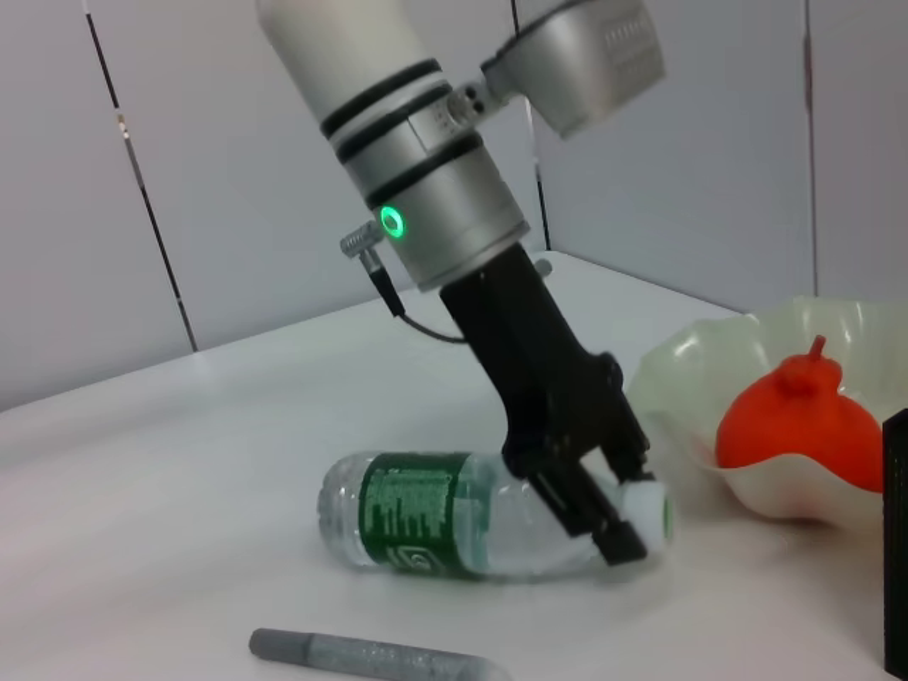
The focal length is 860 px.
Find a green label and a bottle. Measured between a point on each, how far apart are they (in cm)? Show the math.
Green label: at (407, 488), depth ≈ 42.3 cm
Bottle: at (430, 514), depth ≈ 41.3 cm
Gap in the image plane ≈ 1.6 cm
Depth gap = 42.3 - 41.3 = 1.0 cm
Straight-line distance = √(gap in the image plane² + depth gap²) = √(1.6² + 1.0²) = 1.9 cm
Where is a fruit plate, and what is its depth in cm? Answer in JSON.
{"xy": [688, 382], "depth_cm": 52.9}
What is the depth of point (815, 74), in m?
0.560
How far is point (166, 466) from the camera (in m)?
0.623
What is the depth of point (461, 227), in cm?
34.1
